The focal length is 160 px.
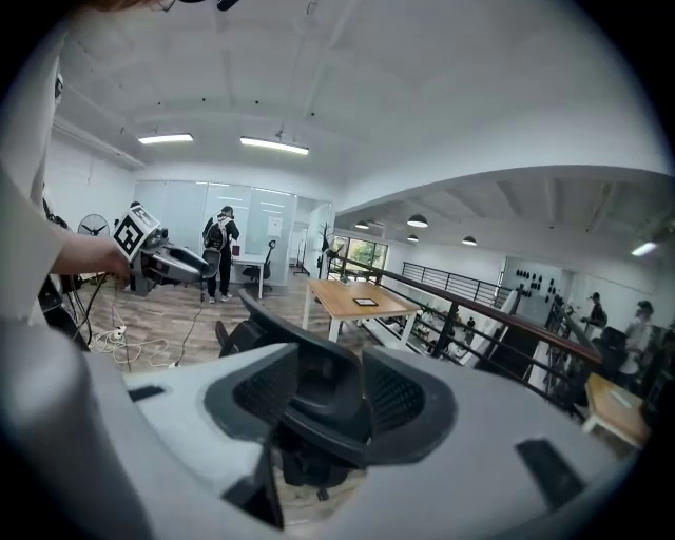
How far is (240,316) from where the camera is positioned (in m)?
2.21

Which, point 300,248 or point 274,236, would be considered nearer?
point 274,236

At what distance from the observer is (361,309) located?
4.364 ft

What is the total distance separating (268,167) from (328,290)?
11.046 ft

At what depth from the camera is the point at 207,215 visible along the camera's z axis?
305.3 centimetres

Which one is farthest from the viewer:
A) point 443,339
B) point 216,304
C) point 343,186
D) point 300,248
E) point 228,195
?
point 300,248

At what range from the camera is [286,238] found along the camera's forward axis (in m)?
3.85

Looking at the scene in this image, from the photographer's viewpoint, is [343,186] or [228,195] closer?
[228,195]

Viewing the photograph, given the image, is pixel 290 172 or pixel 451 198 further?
pixel 451 198

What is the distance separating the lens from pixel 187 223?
2.91m

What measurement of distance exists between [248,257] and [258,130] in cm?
290.1

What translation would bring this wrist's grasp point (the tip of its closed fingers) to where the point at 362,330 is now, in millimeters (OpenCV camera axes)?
(520, 948, 2352)

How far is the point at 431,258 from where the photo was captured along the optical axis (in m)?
7.10

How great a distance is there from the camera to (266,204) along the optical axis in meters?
3.49

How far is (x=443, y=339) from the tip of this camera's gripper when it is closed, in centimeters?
182.9

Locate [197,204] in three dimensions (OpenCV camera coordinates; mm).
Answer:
(-3099, -1518, 2927)

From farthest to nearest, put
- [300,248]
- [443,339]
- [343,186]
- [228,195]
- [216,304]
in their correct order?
[300,248] > [343,186] > [228,195] > [216,304] > [443,339]

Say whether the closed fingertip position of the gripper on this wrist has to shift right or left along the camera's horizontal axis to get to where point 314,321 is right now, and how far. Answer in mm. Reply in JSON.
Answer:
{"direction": "left", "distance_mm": 253}

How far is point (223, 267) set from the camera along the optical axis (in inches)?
95.65

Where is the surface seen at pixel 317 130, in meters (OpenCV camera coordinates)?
(-0.265, -2.929, 2.727)

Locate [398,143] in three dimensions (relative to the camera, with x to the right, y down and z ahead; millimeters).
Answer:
(1075, -1993, 2041)

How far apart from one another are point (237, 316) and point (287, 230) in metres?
2.38

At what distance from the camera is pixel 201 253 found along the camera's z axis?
317.9cm

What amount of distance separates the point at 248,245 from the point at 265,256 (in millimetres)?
541

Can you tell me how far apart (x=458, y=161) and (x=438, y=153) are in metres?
0.33

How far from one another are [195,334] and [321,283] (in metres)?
1.73

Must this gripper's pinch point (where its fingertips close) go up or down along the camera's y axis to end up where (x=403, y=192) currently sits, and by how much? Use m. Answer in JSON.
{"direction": "up", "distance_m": 1.131}
